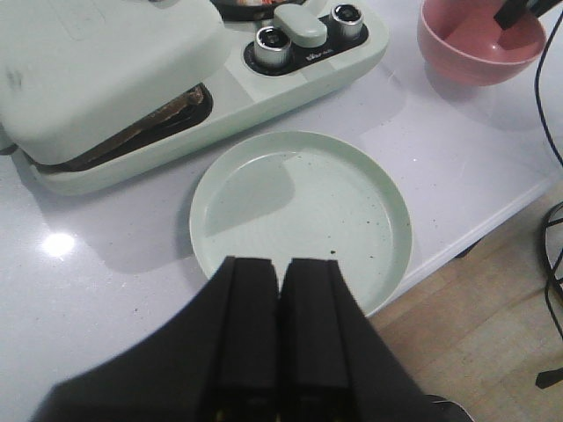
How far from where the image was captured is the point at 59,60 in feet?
0.954

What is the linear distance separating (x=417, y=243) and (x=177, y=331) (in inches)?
12.97

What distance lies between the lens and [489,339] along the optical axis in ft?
3.821

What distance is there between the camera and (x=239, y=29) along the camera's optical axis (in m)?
0.416

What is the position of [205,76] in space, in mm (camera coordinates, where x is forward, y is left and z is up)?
(312, 55, 83)

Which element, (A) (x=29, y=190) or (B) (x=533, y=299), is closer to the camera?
(A) (x=29, y=190)

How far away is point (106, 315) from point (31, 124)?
144 millimetres

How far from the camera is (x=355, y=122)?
44.6 centimetres

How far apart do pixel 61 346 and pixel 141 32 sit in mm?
225

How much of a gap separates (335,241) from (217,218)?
0.102m

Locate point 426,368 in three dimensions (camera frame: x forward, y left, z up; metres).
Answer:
(1.106, -0.366, -0.451)

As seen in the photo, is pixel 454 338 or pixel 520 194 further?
pixel 454 338

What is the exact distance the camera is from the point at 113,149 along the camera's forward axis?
32.2cm

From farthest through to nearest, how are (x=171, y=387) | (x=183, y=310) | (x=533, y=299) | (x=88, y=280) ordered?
(x=533, y=299), (x=88, y=280), (x=183, y=310), (x=171, y=387)

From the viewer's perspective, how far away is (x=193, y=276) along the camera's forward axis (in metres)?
0.342

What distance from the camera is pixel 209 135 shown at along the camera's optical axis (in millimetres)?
364

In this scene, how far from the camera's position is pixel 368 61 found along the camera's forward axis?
0.419m

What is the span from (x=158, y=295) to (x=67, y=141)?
13.1cm

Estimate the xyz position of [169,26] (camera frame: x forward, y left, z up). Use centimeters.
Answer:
(29.5, 7.7, 11.2)

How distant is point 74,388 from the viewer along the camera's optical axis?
0.210 feet

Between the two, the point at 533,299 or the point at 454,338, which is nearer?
the point at 454,338

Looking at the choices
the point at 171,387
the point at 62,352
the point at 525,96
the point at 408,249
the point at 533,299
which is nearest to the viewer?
the point at 171,387

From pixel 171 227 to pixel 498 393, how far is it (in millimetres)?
1084
